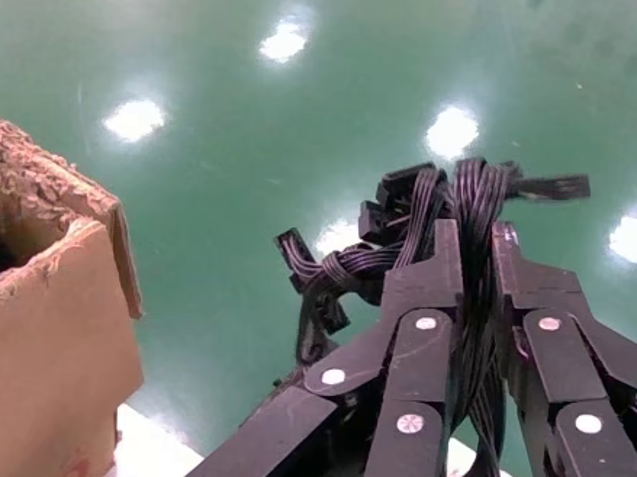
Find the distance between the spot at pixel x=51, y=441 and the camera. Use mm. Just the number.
396
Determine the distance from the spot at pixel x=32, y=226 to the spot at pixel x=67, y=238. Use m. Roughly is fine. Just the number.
0.06
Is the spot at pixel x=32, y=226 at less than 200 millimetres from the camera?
Nope.
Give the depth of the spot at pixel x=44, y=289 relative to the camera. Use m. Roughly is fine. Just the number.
0.33
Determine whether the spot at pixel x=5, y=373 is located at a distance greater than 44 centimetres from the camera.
Nope.
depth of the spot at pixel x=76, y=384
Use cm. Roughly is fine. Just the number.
39
